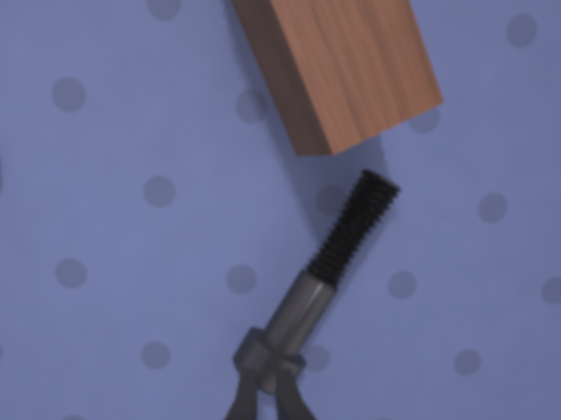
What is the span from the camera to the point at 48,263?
16.2 centimetres

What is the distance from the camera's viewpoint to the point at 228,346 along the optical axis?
6.98 inches

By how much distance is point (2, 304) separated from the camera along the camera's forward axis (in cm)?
16.0

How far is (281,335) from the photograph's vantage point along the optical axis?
16.0 centimetres

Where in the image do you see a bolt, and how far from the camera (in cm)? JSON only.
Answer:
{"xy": [315, 286], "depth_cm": 16.0}

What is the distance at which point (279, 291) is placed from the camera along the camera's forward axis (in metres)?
0.178

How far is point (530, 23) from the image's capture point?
0.604ft

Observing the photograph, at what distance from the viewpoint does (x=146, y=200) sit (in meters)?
0.166

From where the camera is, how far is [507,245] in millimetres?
193
